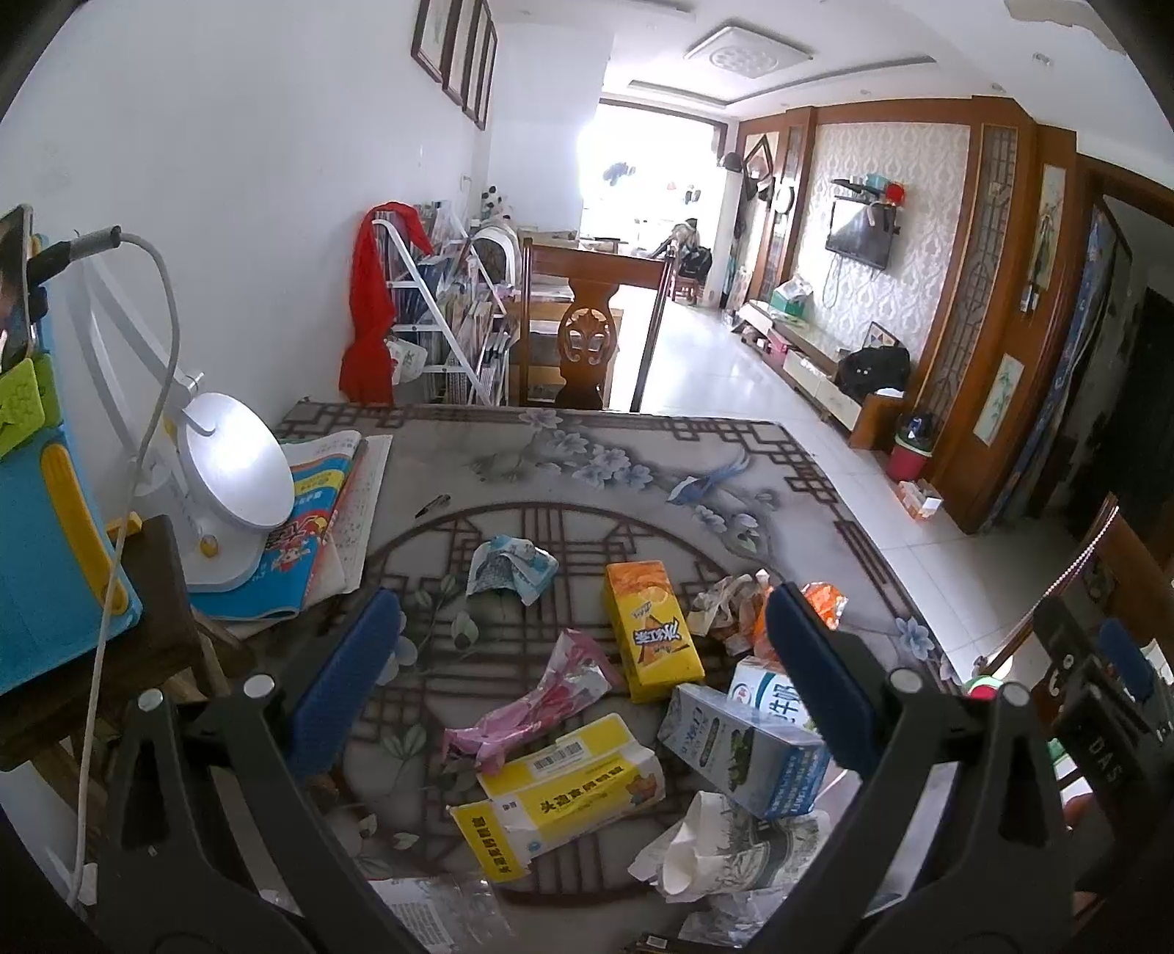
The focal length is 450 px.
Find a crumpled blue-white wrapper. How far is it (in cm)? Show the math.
Pixel: (509, 569)
Edge pixels: (510, 591), (519, 538)
Apparent size = sqrt((519 - 510)**2 + (591 - 538)**2) = 54 px
Physical size ~ 5.1 cm
Distance from the camera = focal length * physical size / apparent size = 450 * 5.1 / 54 = 42.5 cm
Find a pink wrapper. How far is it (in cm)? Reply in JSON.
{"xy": [535, 696], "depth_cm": 30.2}
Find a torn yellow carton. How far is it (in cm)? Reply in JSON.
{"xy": [565, 792], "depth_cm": 23.8}
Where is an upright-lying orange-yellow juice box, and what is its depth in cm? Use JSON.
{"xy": [650, 630], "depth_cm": 35.9}
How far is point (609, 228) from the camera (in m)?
4.78
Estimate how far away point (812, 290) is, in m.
3.28
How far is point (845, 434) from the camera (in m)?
2.54
